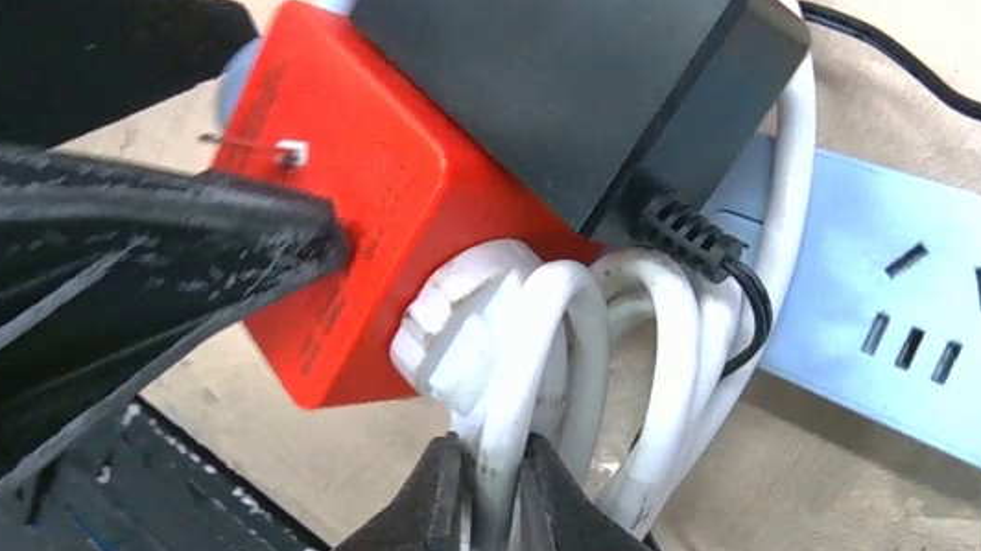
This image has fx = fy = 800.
The gripper needs to line up with the socket at (935, 325); what side-to-side move does that take, in m?
=> 0.081 to the right
How much approach distance remains between the fingertips and the socket at (935, 325), in m?
=> 0.018
